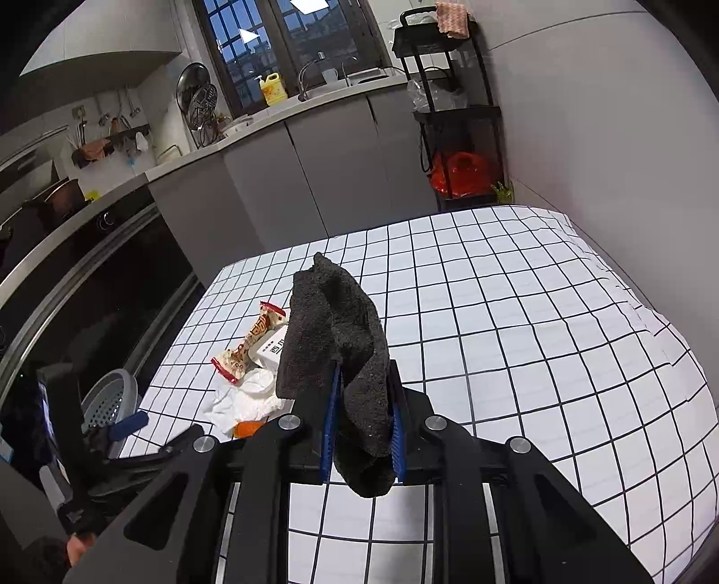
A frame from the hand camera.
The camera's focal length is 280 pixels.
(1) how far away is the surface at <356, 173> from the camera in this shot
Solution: Maybe 42.9 inches.
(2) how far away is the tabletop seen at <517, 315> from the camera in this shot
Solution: Maybe 10.4 inches.
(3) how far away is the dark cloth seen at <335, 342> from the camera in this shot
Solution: Maybe 4.3 inches.
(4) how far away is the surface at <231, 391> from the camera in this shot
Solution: Maybe 11.7 inches.
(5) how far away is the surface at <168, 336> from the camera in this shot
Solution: Maybe 28.1 inches.
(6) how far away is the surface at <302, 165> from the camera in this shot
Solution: Maybe 42.4 inches.
